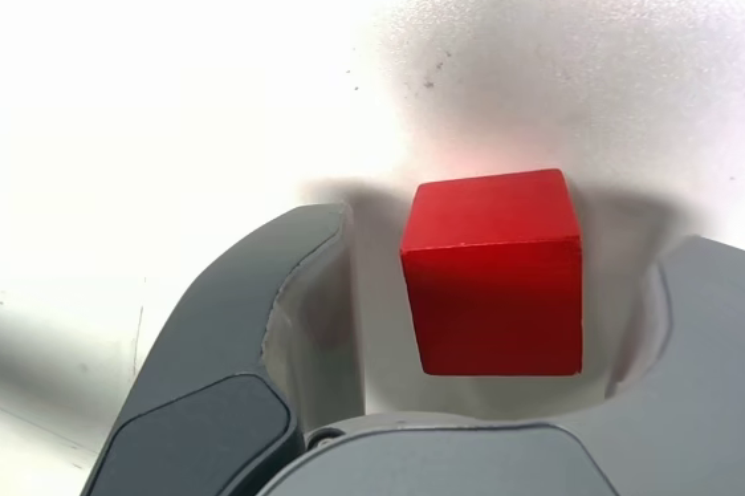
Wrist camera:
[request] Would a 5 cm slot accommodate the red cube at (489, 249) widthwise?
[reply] Yes
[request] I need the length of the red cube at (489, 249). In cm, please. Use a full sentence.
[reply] The longest measurement of the red cube at (489, 249) is around 5.3 cm.
